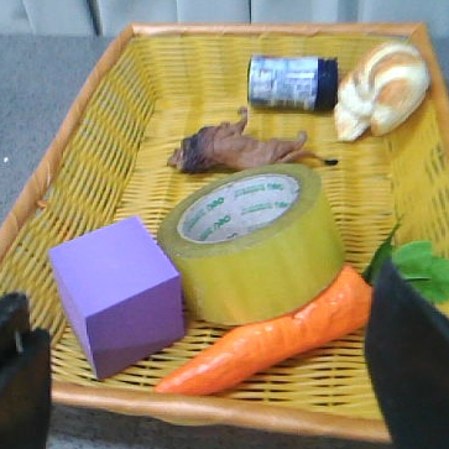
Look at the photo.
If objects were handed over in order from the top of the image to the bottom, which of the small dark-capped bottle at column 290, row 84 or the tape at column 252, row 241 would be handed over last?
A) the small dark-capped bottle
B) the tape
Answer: B
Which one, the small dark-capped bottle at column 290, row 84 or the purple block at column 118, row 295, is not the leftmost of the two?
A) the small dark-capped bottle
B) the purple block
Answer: A
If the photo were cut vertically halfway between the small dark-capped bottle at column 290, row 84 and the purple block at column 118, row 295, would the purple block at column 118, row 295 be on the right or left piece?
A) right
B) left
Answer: B
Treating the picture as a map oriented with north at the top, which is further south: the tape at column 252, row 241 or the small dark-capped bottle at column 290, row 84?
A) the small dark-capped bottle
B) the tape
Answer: B
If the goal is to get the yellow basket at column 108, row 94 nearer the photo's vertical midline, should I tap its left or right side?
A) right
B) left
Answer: B
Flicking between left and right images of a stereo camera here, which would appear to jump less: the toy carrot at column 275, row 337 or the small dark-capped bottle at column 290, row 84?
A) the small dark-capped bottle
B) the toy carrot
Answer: A
